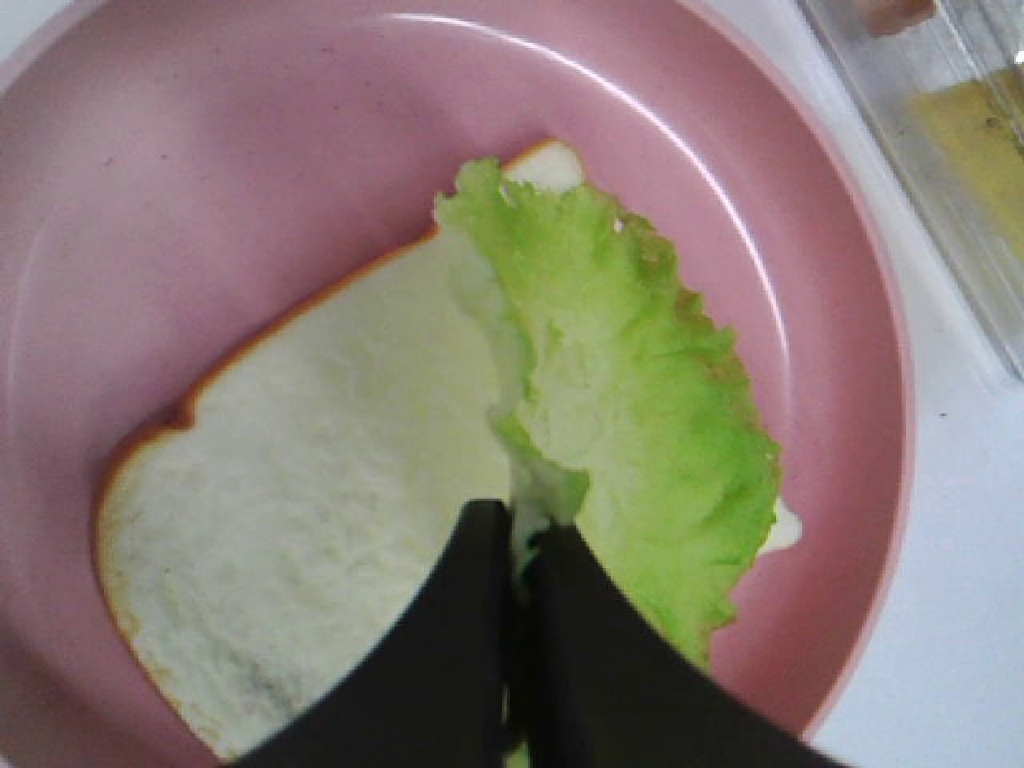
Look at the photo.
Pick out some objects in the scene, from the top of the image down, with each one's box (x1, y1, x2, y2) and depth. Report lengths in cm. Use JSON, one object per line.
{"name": "pink plate", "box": [0, 0, 909, 768], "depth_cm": 16.8}
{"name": "clear plastic container", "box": [798, 0, 1024, 379], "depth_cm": 18.7}
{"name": "white bread slice", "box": [96, 232, 509, 760], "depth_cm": 15.3}

